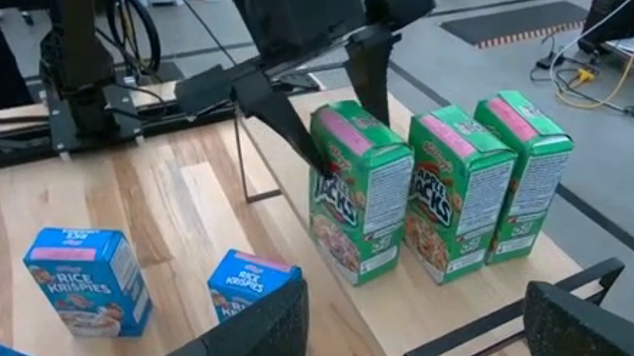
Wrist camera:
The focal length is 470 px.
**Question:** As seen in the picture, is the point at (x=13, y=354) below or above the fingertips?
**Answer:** below

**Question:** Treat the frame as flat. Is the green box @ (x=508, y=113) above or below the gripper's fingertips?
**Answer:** above

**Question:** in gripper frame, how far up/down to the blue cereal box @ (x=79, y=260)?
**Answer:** down: 11.9 cm

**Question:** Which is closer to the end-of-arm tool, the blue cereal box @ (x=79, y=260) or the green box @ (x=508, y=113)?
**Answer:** green box

